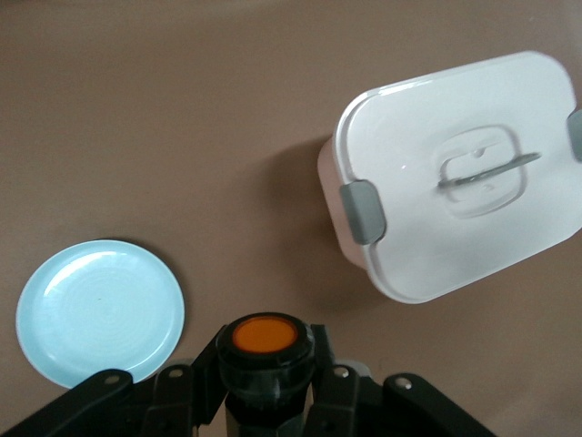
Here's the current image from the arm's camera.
depth from camera for the blue plate near 101,310
436 mm

depth from camera for the point at 122,388
105 mm

depth from camera for the point at 142,34
449 mm

depth from camera for the white box near 463,213
396 mm

